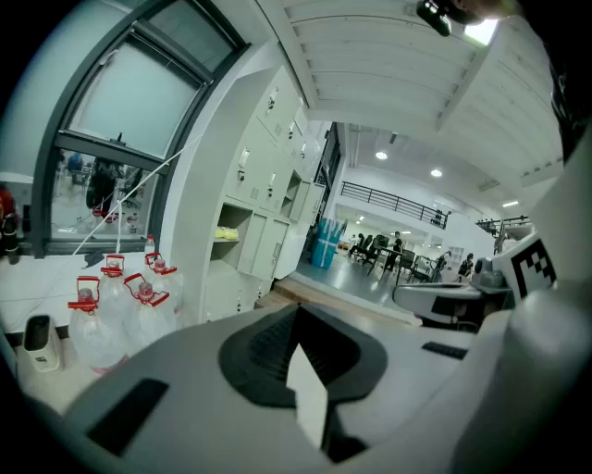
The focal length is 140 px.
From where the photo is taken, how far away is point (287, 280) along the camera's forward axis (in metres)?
1.72

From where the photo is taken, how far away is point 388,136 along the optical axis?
12.994 feet

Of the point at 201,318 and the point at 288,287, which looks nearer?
the point at 201,318

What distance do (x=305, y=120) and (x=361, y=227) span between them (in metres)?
5.94

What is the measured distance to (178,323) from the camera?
0.67m

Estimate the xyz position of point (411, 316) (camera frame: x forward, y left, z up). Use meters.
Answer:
(1.483, -1.625, -1.140)

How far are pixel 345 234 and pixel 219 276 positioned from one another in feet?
19.19

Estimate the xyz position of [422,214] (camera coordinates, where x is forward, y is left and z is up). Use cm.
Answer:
(516.9, -586.2, 101.6)

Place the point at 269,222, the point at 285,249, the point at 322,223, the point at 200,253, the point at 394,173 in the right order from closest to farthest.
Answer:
the point at 200,253 → the point at 269,222 → the point at 285,249 → the point at 322,223 → the point at 394,173

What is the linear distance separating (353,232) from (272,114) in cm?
604.5

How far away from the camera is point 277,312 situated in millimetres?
92

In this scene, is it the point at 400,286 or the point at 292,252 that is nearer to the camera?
the point at 400,286

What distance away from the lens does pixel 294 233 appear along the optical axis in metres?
1.48

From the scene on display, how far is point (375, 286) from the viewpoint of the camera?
2311 mm

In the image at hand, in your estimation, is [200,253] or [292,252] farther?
[292,252]

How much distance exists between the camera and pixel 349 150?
5.50m

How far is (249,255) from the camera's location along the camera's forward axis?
35.03 inches

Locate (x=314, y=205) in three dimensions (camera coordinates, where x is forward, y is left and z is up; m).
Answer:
(1.350, -0.180, 0.297)

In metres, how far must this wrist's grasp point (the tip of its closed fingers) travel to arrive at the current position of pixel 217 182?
0.70

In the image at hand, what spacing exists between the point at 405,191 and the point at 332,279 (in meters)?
6.38

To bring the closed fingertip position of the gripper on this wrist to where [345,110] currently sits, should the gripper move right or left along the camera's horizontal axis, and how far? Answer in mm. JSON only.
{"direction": "right", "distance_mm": 681}

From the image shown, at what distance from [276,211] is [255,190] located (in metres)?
0.33

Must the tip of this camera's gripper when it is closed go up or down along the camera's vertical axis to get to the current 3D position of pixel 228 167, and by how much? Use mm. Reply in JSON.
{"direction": "up", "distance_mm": 380}

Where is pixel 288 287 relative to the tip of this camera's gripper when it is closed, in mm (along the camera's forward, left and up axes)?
(1450, 107, -545)

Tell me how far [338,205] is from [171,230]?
641.0 centimetres

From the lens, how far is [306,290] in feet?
5.36

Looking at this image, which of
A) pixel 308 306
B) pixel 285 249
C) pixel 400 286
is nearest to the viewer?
pixel 308 306
